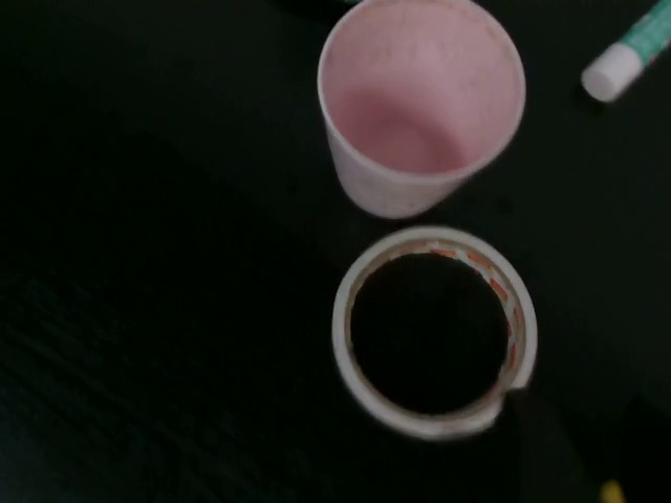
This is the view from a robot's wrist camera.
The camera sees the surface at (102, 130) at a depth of 0.32 m.
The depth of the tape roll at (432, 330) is 0.31 m.
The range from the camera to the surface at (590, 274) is 0.32 m.
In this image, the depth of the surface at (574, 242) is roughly 0.32 m.
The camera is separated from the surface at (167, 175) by 0.32 m.
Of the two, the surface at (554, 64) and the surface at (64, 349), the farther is the surface at (554, 64).
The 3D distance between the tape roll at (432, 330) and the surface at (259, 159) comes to 0.12 m.
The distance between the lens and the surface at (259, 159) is 0.32 m.
